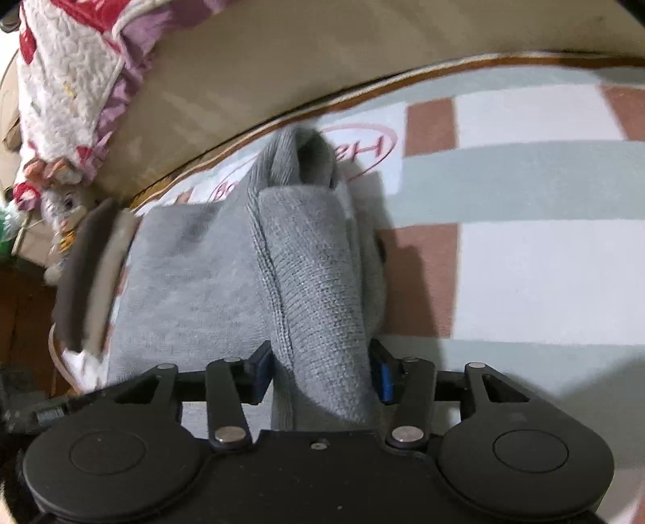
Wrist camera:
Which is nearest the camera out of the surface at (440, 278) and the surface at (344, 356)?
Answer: The surface at (344, 356).
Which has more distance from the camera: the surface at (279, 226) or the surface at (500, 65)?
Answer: The surface at (500, 65).
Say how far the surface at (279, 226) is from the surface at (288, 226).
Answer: About 0.004 m.
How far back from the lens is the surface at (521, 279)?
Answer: About 0.126 m.
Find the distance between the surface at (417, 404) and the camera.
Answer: About 0.068 m.
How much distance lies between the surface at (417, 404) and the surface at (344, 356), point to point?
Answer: About 0.043 m.
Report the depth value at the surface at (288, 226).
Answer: About 0.130 m.
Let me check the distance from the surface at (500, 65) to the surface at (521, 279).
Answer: About 0.204 m.
